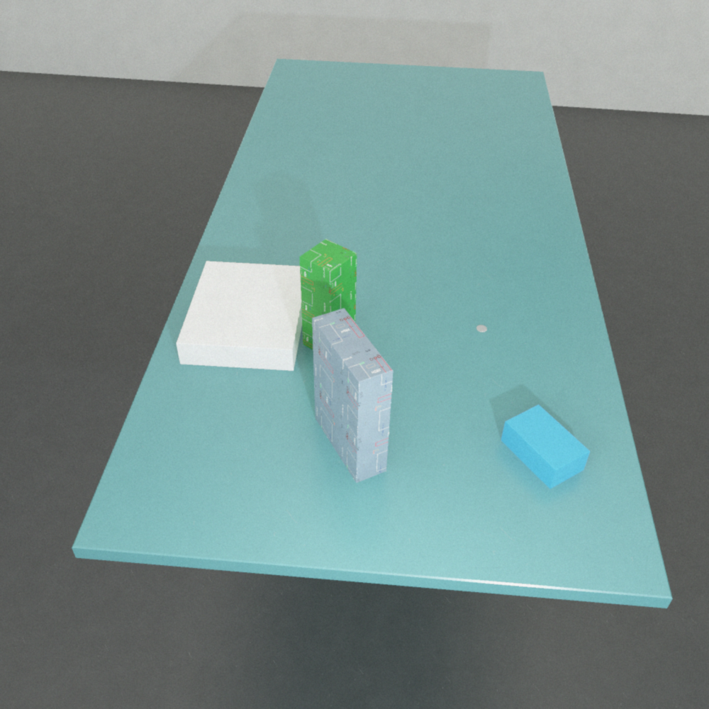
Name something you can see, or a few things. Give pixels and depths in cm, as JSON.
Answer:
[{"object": "box", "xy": [326, 283], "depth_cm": 129.7}]

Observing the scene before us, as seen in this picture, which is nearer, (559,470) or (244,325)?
(559,470)

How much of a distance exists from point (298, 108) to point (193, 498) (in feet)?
4.56

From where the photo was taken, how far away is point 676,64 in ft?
13.62

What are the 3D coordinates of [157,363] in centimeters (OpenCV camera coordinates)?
(-36.5, 1.6, 139.9)

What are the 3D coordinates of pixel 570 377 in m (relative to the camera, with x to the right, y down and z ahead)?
(0.395, 0.042, 1.388)

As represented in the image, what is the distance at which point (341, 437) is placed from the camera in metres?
1.20

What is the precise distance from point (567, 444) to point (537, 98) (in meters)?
1.42

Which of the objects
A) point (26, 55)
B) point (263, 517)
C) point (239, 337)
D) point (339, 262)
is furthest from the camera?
point (26, 55)

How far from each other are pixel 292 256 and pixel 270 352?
362mm

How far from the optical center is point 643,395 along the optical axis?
104.47 inches

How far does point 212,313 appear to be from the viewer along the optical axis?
56.18 inches

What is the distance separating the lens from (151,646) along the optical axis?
1.95 meters

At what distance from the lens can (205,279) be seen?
1503mm

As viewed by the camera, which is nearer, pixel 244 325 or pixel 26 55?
pixel 244 325

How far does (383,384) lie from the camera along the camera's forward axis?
107.9 centimetres

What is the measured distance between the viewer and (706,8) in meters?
3.94

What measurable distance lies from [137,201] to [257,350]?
2.44 metres
